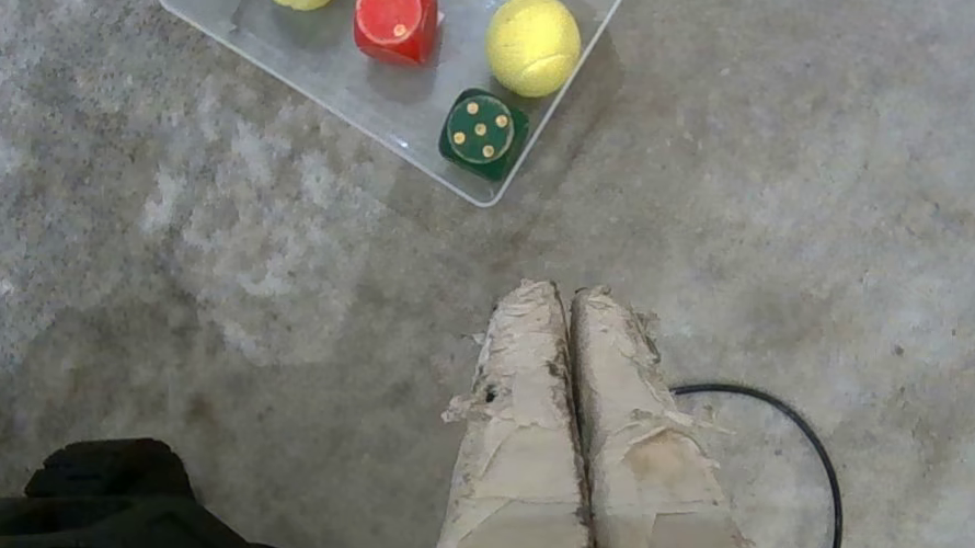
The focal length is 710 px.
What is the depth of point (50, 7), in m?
0.553
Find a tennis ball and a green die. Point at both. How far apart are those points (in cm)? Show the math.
Tennis ball: pixel (532, 32), depth ≈ 47.2 cm
Green die: pixel (484, 127), depth ≈ 48.9 cm
Gap in the image plane ≈ 6.8 cm
Depth gap = 48.9 - 47.2 = 1.7 cm
Straight-line distance = sqrt(gap in the image plane^2 + depth gap^2) = sqrt(6.8^2 + 1.7^2) = 7.0 cm
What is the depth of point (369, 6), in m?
0.484
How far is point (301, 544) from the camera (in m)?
0.591
